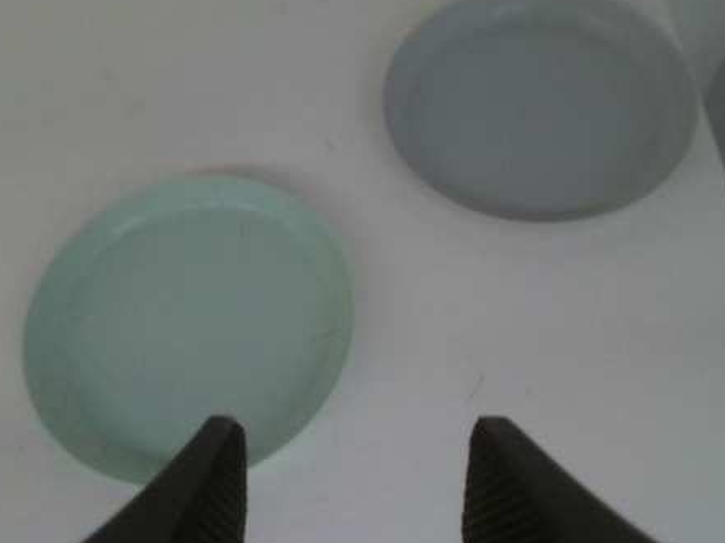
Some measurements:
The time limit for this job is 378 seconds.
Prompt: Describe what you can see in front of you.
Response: Two empty, shallow round dishes sit on a pale surface, a pale green one on the left and a grey one at the upper right. Two dark gripper fingers reach in from the bottom edge of the view.

Prompt: Say how far the mint bowl at (190, 318) is from the grey bowl at (537, 97). Tell me briefly.
Response: Best guess: 256 millimeters.

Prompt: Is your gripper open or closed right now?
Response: It is open

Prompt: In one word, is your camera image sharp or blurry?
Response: Blurry

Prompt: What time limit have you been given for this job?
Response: The time limit is 378 seconds.

